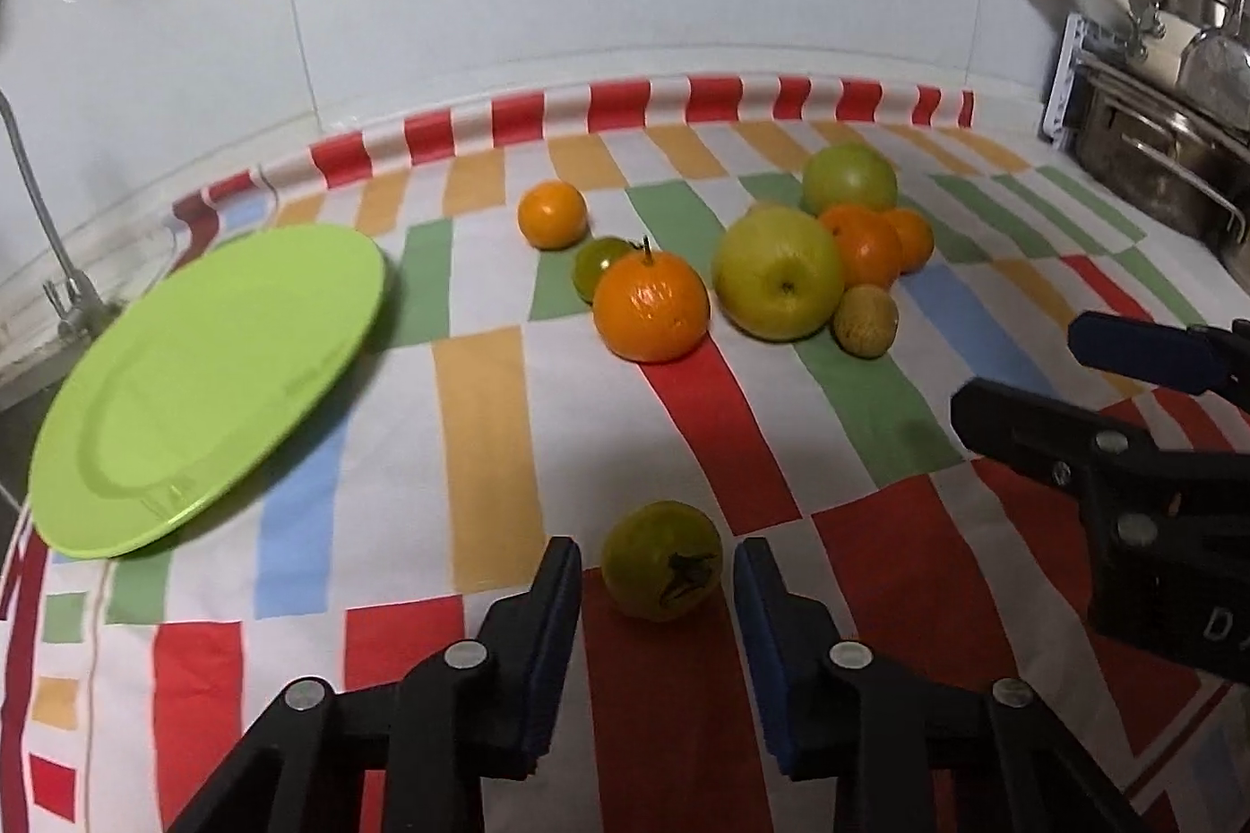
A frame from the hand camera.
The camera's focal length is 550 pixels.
Query: width of the small yellow-green fruit? Answer in a sentence.
Result: The span of the small yellow-green fruit from edge to edge is 29 mm.
Query: what depth is the big green apple at
Answer in a sentence.
Result: From the look of it, the big green apple is 181 mm from the camera.
Query: As seen in the photo, which lies farther from the camera: the lime-green plate or the small yellow-green fruit? Answer in a sentence.
Result: Out of the lime-green plate and the small yellow-green fruit, the one further from the camera is the lime-green plate.
